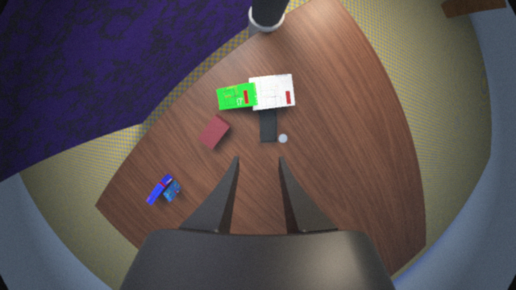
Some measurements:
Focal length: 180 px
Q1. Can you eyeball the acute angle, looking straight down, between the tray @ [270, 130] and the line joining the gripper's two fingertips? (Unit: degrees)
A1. 88 deg

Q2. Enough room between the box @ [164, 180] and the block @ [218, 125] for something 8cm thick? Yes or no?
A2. yes

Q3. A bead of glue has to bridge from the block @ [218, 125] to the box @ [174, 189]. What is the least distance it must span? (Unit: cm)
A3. 16cm

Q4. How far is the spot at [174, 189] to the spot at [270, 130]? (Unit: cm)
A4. 31cm

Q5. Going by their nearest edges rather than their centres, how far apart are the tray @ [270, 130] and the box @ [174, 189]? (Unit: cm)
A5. 27cm

